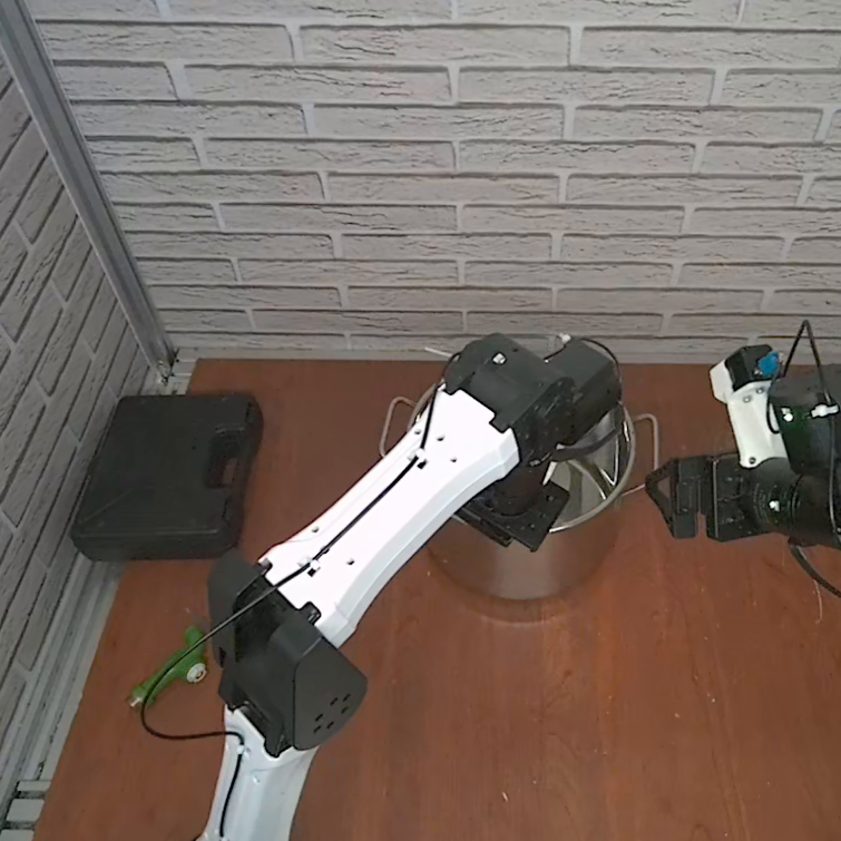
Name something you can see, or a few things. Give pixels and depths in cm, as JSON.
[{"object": "black plastic tool case", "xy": [168, 481], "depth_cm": 101.2}]
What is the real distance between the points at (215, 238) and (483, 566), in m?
0.58
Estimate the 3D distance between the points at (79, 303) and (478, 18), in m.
0.61
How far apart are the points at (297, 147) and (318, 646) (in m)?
0.73
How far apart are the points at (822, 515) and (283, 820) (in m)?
0.46
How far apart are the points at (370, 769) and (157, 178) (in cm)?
76.9
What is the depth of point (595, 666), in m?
0.93
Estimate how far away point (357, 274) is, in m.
1.15
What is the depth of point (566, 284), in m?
1.17
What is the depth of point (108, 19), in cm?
88.3
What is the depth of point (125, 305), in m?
1.15
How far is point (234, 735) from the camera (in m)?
0.56
